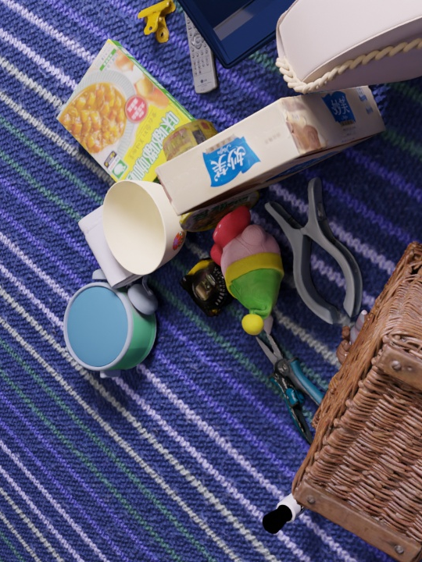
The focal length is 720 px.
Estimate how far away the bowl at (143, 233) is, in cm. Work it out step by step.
Edge pixels: (143, 181), (143, 275)
Actual span parallel to the image plane: about 11.9 cm
Span in the image = 275 - 181 = 94 px
Depth = focal length * actual span / span in the image = 720 * 11.9 / 94 = 91.1 cm
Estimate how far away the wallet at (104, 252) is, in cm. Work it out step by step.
Edge pixels: (83, 216), (122, 287)
Actual span parallel to the image plane: about 10.8 cm
Span in the image = sqrt((122 - 83)^2 + (287 - 216)^2) = 81 px
Depth = focal length * actual span / span in the image = 720 * 10.8 / 81 = 96.0 cm
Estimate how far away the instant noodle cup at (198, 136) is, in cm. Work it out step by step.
Edge pixels: (175, 128), (223, 216)
Actual span parallel to the image plane: about 11.9 cm
Span in the image = sqrt((223 - 175)^2 + (216 - 128)^2) = 100 px
Depth = focal length * actual span / span in the image = 720 * 11.9 / 100 = 85.7 cm
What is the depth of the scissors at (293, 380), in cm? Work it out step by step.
Edge pixels: (259, 333), (312, 438)
Actual span parallel to the image plane: about 14.2 cm
Span in the image = sqrt((312 - 259)^2 + (438 - 333)^2) = 118 px
Depth = focal length * actual span / span in the image = 720 * 14.2 / 118 = 86.6 cm
